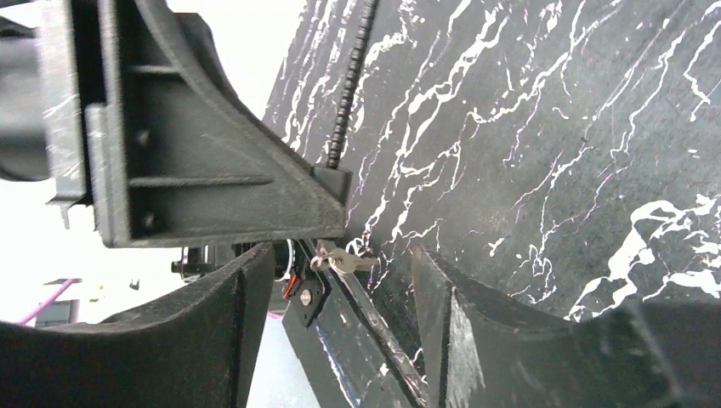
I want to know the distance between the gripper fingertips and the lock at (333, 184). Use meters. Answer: 0.028
